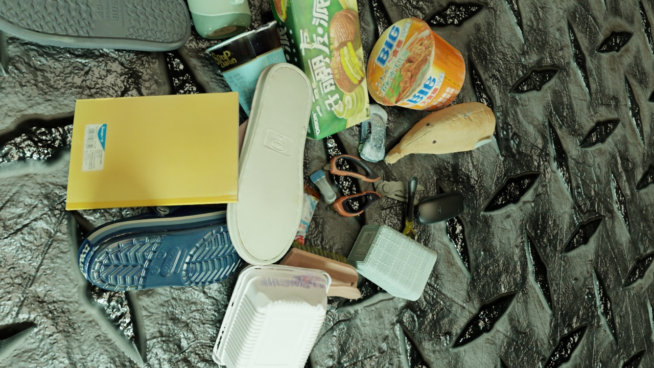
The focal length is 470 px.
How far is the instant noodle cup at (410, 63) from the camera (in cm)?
81.7
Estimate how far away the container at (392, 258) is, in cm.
78.1
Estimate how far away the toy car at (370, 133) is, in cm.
82.4
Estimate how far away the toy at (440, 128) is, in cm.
83.1
